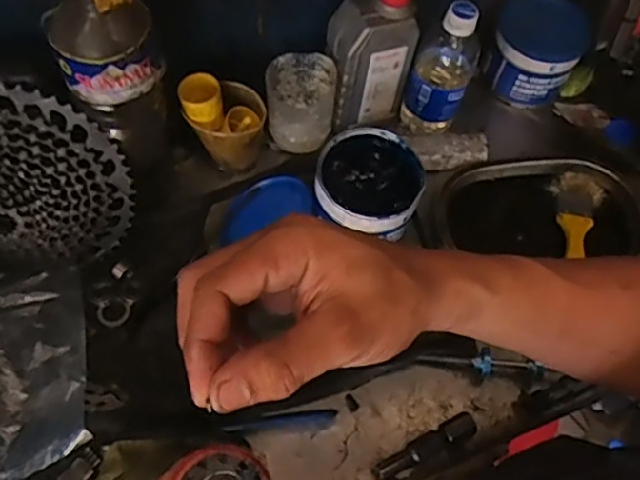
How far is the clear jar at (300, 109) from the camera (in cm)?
65.0
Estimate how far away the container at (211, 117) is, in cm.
61.9
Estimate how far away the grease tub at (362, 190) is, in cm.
59.9
